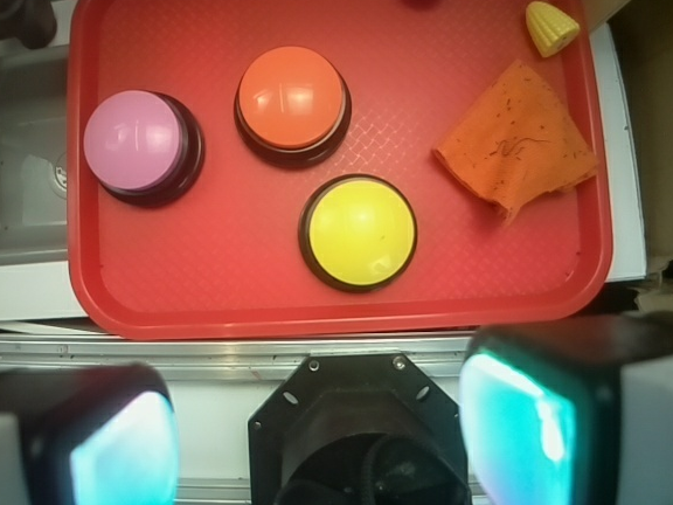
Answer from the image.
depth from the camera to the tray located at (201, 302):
285 mm
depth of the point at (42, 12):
274 mm
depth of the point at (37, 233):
279 mm
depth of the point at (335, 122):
266 mm
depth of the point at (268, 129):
260 mm
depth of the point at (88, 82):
281 mm
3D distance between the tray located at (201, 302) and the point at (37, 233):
141 mm
